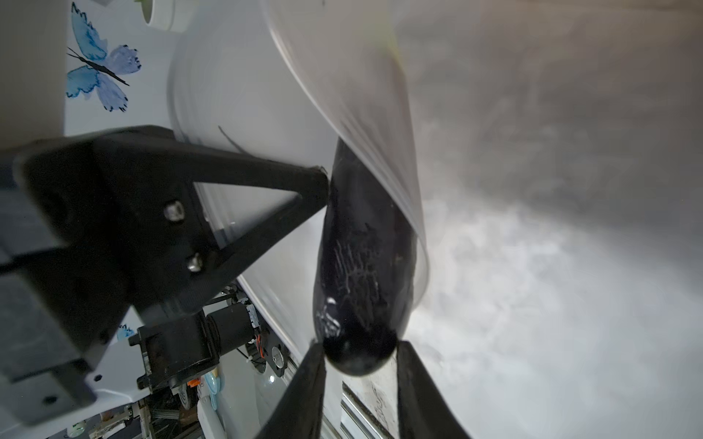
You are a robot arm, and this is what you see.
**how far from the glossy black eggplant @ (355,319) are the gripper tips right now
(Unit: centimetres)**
2.1 cm

